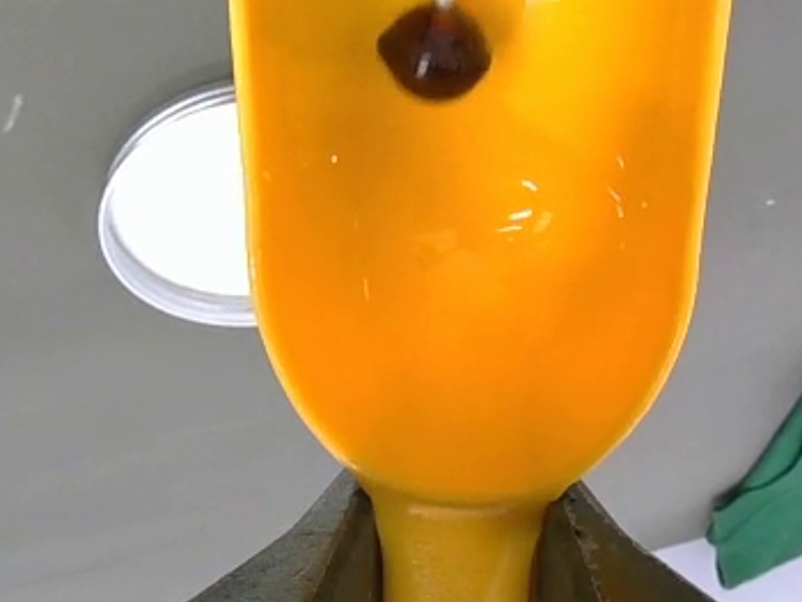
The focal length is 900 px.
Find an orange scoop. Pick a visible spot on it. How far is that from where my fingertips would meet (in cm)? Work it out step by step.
Where the fingertips would meet: pixel (463, 475), depth ≈ 14.9 cm
Orange scoop: pixel (486, 209), depth ≈ 11.7 cm
Ahead = object depth − fingertip depth = 11.7 − 14.9 = -3.2 cm
Right of the fingertips ≈ 0.4 cm
Down from the fingertips ≈ -3.9 cm
Straight-line distance = √(ahead² + right² + down²) = √((-3.2)² + 0.4² + (-3.9)²) = 5.1 cm
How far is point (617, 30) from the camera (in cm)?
11.2
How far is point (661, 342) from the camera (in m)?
0.117
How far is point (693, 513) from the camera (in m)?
0.582
